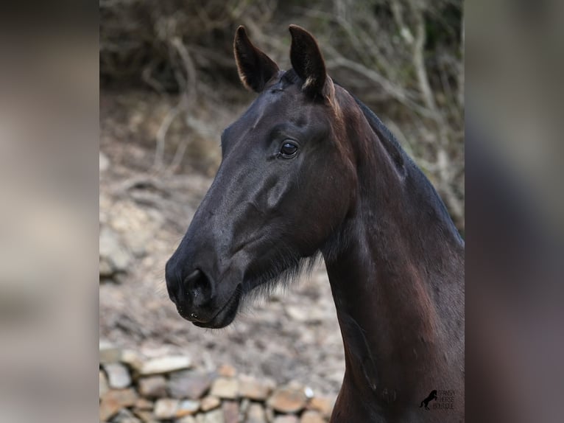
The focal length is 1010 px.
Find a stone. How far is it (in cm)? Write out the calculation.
Location: (165, 365)
Endpoints: (139, 371), (190, 360)
Apparent size = √((190 − 139)² + (371 − 360)²) = 52 px
Physical size ≈ 18.0 cm
Distance from the camera = focal length × physical size / apparent size = 1010 × 18.0 / 52 = 349.6 cm
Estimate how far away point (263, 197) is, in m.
1.83
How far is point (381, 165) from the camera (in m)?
1.96
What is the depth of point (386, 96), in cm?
453.7
